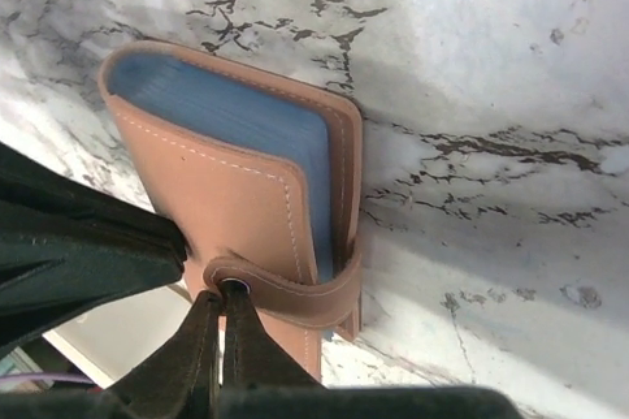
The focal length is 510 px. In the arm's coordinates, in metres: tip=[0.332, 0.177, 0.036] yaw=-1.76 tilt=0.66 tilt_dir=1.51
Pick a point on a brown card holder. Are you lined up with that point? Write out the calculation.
Brown card holder: pixel (238, 201)
Going straight down, the gripper lands at: (296, 225)
Offset right in the image ≈ -0.002 m
Offset up in the image ≈ 0.036 m
Image right, in the arm's axes = (cos(yaw), sin(yaw)) = (cos(-1.76), sin(-1.76)) = (-0.188, -0.982)
Image up, in the arm's axes = (-sin(yaw), cos(yaw)) = (0.982, -0.188)
Move = offset right · image right + offset up · image up = -0.002 · (-0.188, -0.982) + 0.036 · (0.982, -0.188) = (0.036, -0.005) m
Goal = tip + move = (0.332, 0.177) + (0.036, -0.005) = (0.368, 0.172) m
Distance to move = √(0.036² + (-0.005)²) = 0.036 m
Lined up (within 0.02 m)? 0.036 ≥ 0.02, so no
